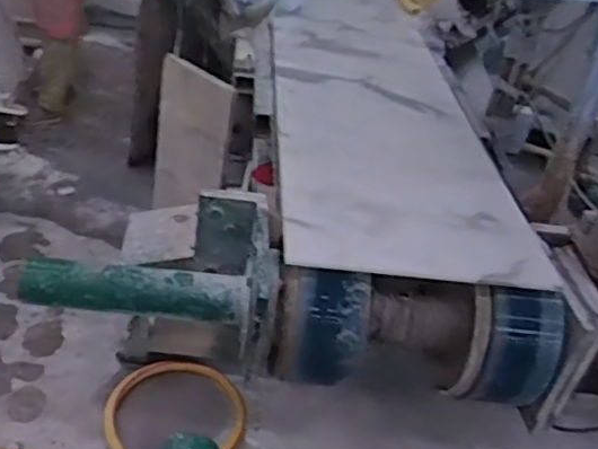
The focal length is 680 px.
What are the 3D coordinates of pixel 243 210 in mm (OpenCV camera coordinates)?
(-111, -27, 1344)

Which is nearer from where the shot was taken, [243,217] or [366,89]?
[243,217]

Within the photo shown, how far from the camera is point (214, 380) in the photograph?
1.787 meters

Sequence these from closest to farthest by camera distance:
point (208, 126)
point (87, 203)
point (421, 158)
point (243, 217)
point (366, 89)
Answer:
1. point (243, 217)
2. point (421, 158)
3. point (366, 89)
4. point (208, 126)
5. point (87, 203)

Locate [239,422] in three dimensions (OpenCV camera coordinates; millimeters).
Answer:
(-153, 516, 1729)

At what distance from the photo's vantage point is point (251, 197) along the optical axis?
134.5 cm

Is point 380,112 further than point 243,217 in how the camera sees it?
Yes

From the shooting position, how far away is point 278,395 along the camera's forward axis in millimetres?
1773

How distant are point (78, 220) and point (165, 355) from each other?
876mm

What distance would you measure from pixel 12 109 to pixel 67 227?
0.512 metres

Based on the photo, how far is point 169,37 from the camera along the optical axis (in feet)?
7.794

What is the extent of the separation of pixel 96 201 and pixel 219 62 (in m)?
0.689

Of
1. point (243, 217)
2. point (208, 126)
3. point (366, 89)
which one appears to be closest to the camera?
point (243, 217)

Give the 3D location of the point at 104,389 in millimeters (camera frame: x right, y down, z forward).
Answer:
(-520, 441, 1746)

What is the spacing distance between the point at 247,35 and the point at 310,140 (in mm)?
734

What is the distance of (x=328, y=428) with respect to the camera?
1.746 meters

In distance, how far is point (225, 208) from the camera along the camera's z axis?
4.383ft

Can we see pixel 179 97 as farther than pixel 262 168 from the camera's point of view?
Yes

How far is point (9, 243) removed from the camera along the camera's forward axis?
2.297m

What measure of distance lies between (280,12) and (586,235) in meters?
1.225

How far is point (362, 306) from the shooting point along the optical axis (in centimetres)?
112.4

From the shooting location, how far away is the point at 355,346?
3.660 feet

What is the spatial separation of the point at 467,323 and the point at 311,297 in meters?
0.275
